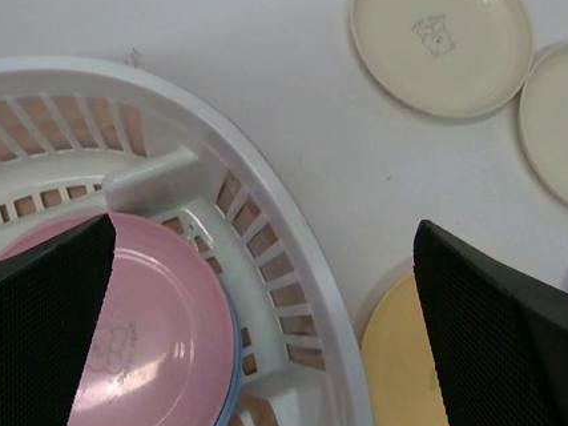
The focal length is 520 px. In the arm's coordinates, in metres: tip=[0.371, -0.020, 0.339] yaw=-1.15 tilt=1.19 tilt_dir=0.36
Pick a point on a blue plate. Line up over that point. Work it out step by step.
Blue plate: pixel (236, 374)
Going straight down, the gripper lands at: (229, 289)
Gap right in the image: about 0.007 m
Gap up in the image: about -0.061 m
Image right, in the arm's axes = (cos(yaw), sin(yaw)) = (cos(-1.15), sin(-1.15)) = (0.408, -0.913)
Image up, in the arm's axes = (-sin(yaw), cos(yaw)) = (0.913, 0.408)
Move = gap right * image right + gap up * image up = 0.007 * (0.408, -0.913) + (-0.061) * (0.913, 0.408) = (-0.053, -0.031) m
Target = tip + move = (0.371, -0.020) + (-0.053, -0.031) = (0.318, -0.051) m
Distance to move = sqrt((-0.053)^2 + (-0.031)^2) = 0.061 m
Lined up to begin with (within 0.02 m)? 0.061 >= 0.02, so no
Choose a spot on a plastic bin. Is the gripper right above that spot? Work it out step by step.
Plastic bin: pixel (270, 188)
Going straight down, the gripper lands at: (229, 289)
Gap right in the image: about 0.019 m
Gap up in the image: about 0.053 m
Image right, in the arm's axes = (cos(yaw), sin(yaw)) = (cos(-1.15), sin(-1.15)) = (0.408, -0.913)
Image up, in the arm's axes = (-sin(yaw), cos(yaw)) = (0.913, 0.408)
Move = gap right * image right + gap up * image up = 0.019 * (0.408, -0.913) + 0.053 * (0.913, 0.408) = (0.056, 0.004) m
Target = tip + move = (0.371, -0.020) + (0.056, 0.004) = (0.427, -0.016) m
Distance to move = sqrt(0.056^2 + 0.004^2) = 0.056 m
Lined up (within 0.02 m)? 0.056 >= 0.02, so no
